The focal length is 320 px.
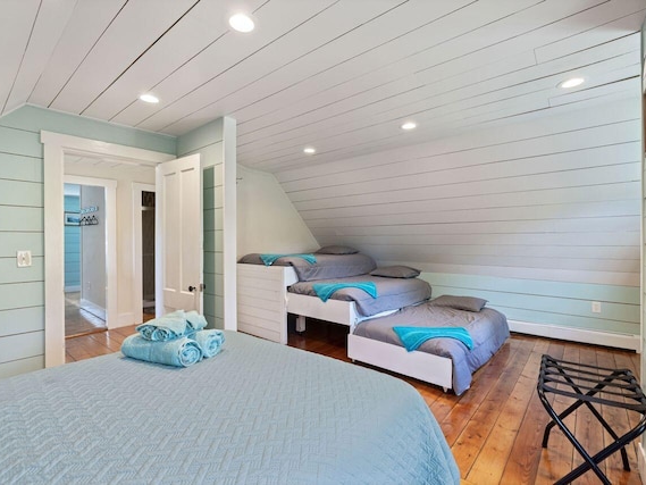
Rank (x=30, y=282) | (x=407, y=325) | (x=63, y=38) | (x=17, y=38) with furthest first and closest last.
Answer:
(x=407, y=325) → (x=30, y=282) → (x=63, y=38) → (x=17, y=38)

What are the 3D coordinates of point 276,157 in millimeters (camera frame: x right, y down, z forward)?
(-530, -987, 3768)

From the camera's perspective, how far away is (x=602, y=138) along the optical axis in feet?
7.85

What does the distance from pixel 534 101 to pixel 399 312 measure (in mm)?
2216

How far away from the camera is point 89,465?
2.54 feet

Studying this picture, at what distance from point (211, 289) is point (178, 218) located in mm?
662

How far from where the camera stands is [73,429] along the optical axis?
907 millimetres

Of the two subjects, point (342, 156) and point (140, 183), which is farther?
point (140, 183)

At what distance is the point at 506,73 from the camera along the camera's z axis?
182 cm

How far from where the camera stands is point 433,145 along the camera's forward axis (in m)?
3.07

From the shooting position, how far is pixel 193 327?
1.59 meters

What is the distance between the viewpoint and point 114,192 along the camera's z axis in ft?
13.9

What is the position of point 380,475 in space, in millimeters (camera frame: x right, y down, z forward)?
(152, 601, 830)

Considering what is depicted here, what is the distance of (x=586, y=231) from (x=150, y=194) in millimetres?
5567

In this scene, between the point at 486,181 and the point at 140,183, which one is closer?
the point at 486,181

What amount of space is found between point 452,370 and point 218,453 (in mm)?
2060

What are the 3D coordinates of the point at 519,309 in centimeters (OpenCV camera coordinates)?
(245, 83, 393)

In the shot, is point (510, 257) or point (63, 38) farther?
point (510, 257)

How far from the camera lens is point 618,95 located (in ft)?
6.85

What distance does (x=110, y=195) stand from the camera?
13.9ft

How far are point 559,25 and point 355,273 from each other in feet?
11.8

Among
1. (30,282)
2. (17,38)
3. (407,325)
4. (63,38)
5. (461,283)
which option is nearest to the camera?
(17,38)

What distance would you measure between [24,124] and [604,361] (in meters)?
5.20
